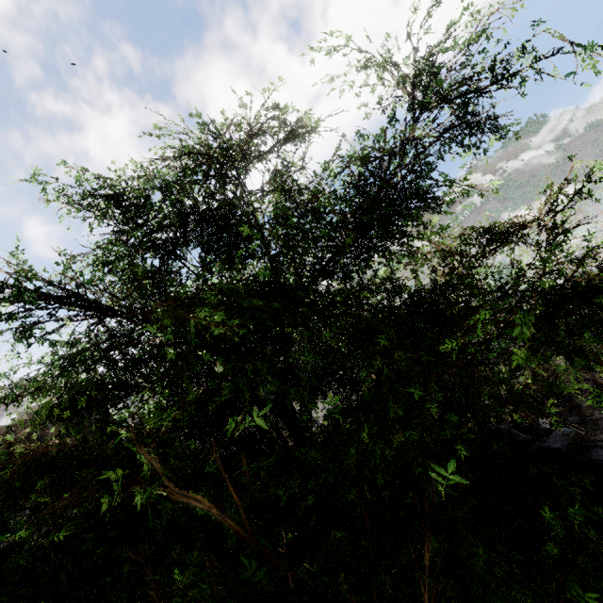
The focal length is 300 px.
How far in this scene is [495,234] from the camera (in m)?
5.82

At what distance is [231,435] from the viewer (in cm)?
603

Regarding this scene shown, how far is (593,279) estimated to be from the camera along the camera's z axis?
2.50m

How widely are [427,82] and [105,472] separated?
3853 mm

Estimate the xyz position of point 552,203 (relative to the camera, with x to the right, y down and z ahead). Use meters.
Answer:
(3.96, -1.54, 4.76)

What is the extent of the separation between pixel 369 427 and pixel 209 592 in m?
2.50

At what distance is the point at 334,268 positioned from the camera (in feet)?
12.4

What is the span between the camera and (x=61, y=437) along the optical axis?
6.24 m

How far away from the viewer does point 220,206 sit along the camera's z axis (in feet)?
14.7

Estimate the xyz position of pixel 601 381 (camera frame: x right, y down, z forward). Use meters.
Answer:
(14.67, 3.89, 14.73)

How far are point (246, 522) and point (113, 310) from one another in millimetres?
2383

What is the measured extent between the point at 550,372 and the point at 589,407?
5717mm

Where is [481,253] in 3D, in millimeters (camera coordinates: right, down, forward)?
(3478, -917, 5812)

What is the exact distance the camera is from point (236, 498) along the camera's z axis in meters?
1.35

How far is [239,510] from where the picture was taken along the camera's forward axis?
1.33m

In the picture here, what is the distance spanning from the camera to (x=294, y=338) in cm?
374

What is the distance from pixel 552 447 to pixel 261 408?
225 inches
